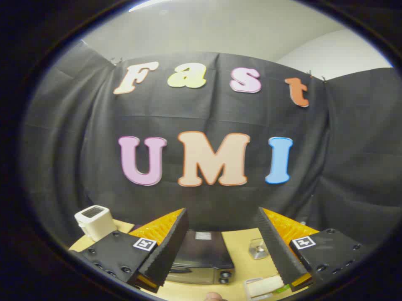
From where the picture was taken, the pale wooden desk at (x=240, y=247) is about 48.6 cm away.
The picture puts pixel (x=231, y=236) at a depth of 60.2 cm.
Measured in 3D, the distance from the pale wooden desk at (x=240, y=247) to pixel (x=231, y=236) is 11.8 cm.
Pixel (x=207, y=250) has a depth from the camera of 32.7 cm.
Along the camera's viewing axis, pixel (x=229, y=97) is 71.0 cm out.
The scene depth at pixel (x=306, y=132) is 70.2 cm.
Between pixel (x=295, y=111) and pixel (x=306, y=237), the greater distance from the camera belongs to pixel (x=295, y=111).
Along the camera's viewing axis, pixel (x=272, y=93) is 71.5 cm out.
